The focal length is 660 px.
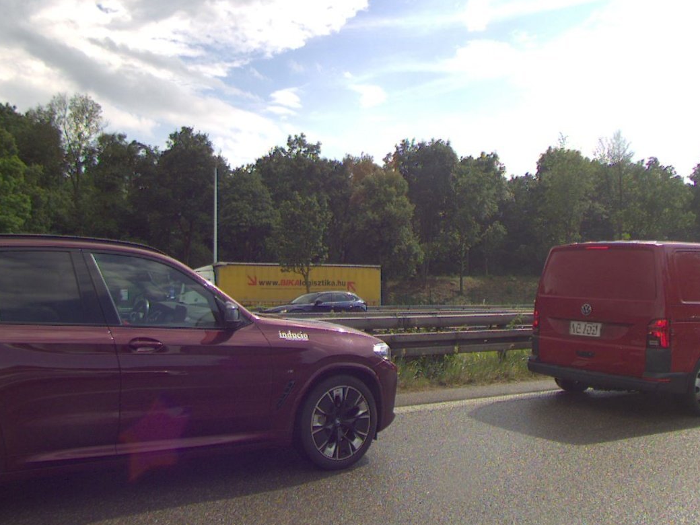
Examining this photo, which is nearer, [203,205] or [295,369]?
[295,369]

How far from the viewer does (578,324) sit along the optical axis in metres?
8.22

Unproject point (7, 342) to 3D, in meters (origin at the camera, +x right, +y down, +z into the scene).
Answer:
(-1.99, 0.44, 3.67)

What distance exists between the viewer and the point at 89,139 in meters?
57.6

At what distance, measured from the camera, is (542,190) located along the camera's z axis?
3037 inches

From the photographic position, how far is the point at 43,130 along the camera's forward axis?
188ft

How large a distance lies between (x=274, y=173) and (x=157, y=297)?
62.9 m

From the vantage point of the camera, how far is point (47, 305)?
162 inches

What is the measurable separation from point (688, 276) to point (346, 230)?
185 feet

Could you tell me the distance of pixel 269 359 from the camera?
15.5 ft

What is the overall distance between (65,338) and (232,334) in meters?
1.17

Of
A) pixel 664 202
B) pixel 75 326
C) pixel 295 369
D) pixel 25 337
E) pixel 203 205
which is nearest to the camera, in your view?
pixel 25 337

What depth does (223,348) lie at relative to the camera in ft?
14.7

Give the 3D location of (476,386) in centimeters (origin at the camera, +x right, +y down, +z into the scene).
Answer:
(171, 163, 923)

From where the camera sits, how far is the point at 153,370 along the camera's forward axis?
4.17 m

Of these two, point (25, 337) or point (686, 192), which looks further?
point (686, 192)

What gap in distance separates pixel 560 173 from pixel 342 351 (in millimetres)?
73954

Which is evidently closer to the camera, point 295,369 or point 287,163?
point 295,369

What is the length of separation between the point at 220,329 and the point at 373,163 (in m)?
69.5

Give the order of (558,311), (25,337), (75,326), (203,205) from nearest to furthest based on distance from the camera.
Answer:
(25,337)
(75,326)
(558,311)
(203,205)

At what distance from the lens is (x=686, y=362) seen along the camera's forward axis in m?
7.62

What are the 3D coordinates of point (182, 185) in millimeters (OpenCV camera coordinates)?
(-15896, -7049, 61904)

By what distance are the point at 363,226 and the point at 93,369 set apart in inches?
2255
